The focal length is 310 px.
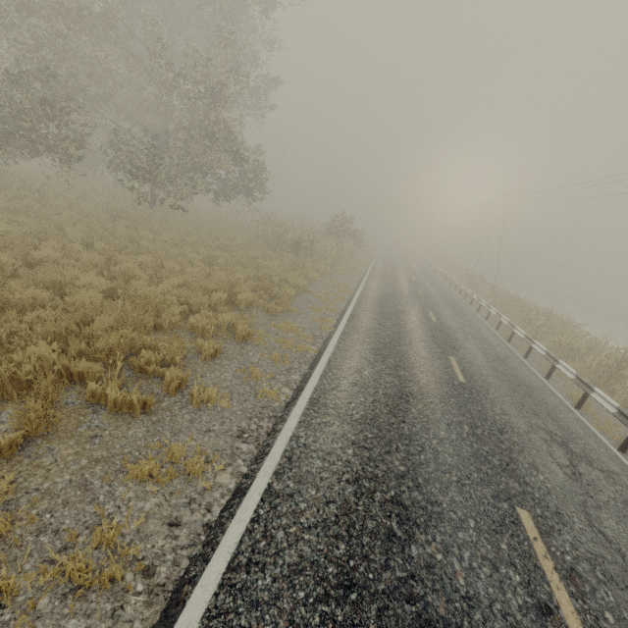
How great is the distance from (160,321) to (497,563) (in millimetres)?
7213

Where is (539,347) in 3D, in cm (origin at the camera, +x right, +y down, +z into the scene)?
(891, 134, 1243)

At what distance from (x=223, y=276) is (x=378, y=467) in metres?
8.22

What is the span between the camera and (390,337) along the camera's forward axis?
10.3 m

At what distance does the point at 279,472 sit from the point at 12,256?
8541 mm

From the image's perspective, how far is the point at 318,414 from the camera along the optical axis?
5.52m

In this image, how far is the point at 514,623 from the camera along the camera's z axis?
123 inches

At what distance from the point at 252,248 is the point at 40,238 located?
9.52 m

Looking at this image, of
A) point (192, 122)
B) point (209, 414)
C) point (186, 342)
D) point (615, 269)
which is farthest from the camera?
point (615, 269)

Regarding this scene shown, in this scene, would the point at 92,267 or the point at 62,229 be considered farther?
the point at 62,229

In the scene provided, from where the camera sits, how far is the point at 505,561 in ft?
12.3

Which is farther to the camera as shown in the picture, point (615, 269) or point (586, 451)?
point (615, 269)

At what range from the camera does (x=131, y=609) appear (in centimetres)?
261

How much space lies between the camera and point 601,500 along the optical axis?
542 centimetres

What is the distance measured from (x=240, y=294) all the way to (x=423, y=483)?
691cm

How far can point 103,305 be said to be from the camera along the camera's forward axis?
23.2ft

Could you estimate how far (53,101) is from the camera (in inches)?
492

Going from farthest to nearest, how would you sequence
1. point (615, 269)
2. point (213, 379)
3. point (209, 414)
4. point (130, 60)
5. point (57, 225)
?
point (615, 269) → point (130, 60) → point (57, 225) → point (213, 379) → point (209, 414)

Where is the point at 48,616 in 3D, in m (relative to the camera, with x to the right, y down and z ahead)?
(-2.08, 2.37, 2.46)

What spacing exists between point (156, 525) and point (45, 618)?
3.16 feet

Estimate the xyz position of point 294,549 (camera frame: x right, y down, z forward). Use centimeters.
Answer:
(-20, 245, 326)

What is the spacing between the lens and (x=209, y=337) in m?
7.17

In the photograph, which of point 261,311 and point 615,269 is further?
point 615,269
